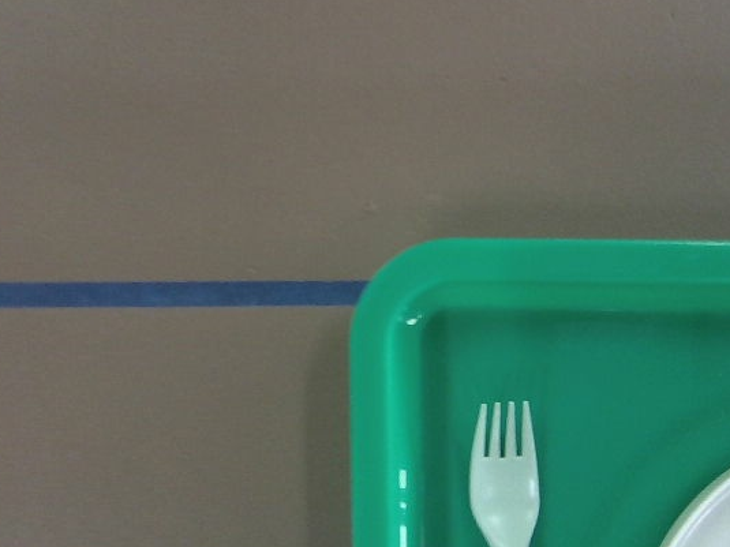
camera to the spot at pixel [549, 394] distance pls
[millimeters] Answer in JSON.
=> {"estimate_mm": 244}
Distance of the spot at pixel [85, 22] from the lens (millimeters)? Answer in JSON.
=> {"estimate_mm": 262}
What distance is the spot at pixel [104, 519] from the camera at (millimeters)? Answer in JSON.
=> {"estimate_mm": 263}
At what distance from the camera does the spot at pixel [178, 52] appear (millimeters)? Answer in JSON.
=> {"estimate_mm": 260}
